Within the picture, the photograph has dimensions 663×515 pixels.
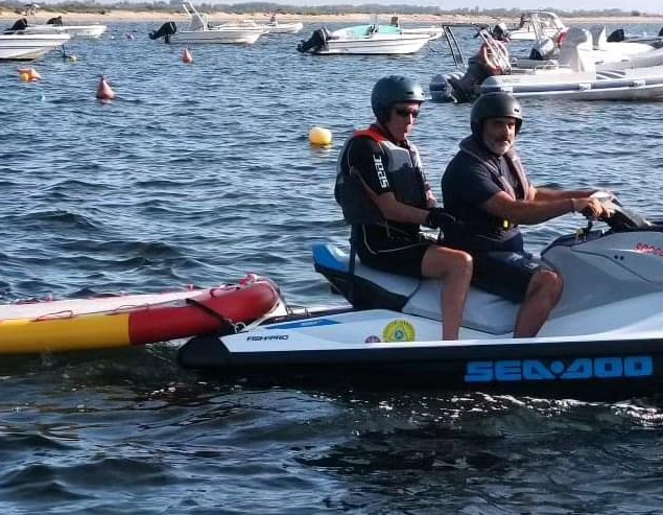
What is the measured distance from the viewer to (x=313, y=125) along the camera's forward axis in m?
25.9

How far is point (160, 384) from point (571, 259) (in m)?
2.75

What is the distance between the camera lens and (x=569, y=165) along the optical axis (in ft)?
65.0

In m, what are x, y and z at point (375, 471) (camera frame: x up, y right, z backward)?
(-1.14, 0.23, -7.27)

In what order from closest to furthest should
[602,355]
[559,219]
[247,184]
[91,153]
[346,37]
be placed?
1. [602,355]
2. [559,219]
3. [247,184]
4. [91,153]
5. [346,37]

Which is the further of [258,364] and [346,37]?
[346,37]

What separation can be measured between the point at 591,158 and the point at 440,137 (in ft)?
13.7

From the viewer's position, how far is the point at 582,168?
63.6 feet

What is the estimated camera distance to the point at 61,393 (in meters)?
8.69

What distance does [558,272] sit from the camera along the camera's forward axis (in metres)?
8.23

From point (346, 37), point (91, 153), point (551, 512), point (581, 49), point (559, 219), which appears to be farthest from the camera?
point (346, 37)

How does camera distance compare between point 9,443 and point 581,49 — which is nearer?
point 9,443

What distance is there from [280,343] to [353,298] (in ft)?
1.77

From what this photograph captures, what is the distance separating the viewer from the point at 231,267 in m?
12.4

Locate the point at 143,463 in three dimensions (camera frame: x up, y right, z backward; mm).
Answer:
(-1109, -1011, -7388)

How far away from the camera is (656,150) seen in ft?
70.1

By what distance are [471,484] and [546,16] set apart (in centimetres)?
3147

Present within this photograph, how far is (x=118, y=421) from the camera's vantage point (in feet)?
26.8

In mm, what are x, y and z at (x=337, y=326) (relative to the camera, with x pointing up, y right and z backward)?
(-428, 39, -8463)

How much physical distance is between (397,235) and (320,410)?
115cm

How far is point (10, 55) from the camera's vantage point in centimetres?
4815

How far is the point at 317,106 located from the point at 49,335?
22.0 m
